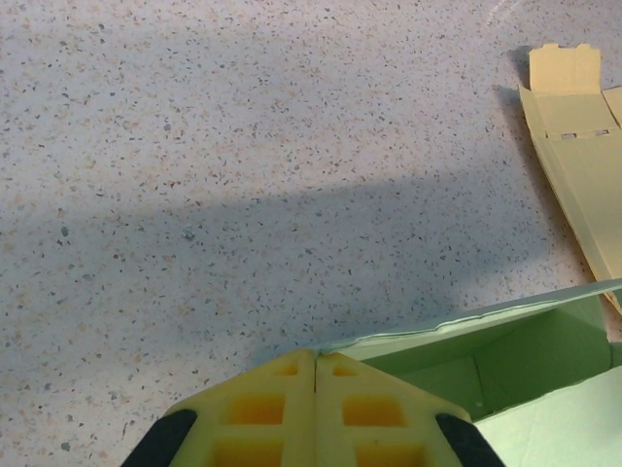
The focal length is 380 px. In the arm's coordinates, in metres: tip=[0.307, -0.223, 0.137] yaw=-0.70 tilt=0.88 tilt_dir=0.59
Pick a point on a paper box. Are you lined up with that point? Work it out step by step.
Paper box: at (530, 365)
Where the gripper would land if lowered straight down: (245, 374)
Error right in the image ≈ 0.139 m
Error up in the image ≈ 0.004 m
Image right, in the arm's axes = (cos(yaw), sin(yaw)) = (cos(-0.70), sin(-0.70)) = (0.765, -0.644)
Image up, in the arm's axes = (-sin(yaw), cos(yaw)) = (0.644, 0.765)
Move = error right * image right + error up * image up = 0.139 * (0.765, -0.644) + 0.004 * (0.644, 0.765) = (0.109, -0.086) m
Target = tip + move = (0.307, -0.223) + (0.109, -0.086) = (0.416, -0.309) m
Distance to move = sqrt(0.109^2 + (-0.086)^2) = 0.139 m
Lined up (within 0.02 m)? 0.139 >= 0.02, so no
